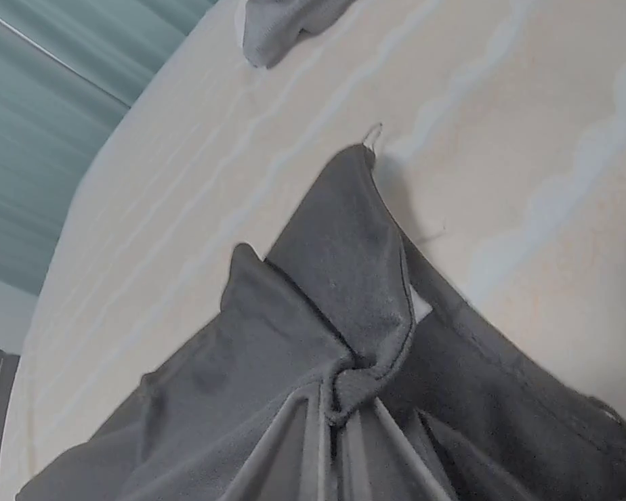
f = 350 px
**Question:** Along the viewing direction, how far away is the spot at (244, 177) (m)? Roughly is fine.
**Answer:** That's 0.26 m.

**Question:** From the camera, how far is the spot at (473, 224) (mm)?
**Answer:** 127 mm or so.

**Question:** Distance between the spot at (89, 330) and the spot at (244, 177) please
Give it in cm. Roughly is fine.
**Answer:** About 31 cm apart.

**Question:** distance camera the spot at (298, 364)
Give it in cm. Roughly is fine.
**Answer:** The spot at (298, 364) sits about 14 cm away.

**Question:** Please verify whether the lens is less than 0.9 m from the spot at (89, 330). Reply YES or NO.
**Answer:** YES.

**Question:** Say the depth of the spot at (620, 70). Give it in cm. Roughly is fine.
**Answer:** It's about 10 cm away.

